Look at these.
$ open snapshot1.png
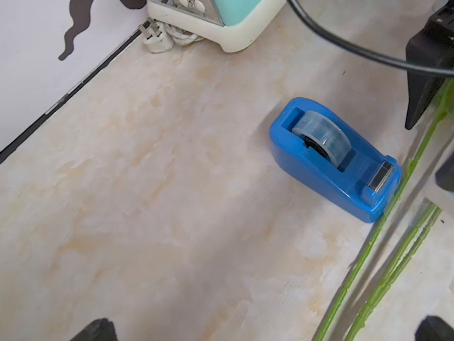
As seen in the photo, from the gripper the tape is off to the right.
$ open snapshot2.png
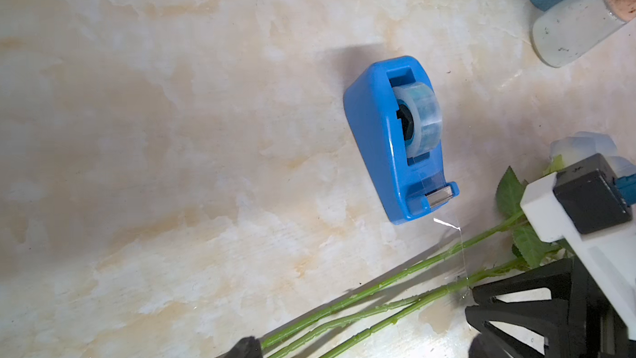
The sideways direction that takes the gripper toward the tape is right.
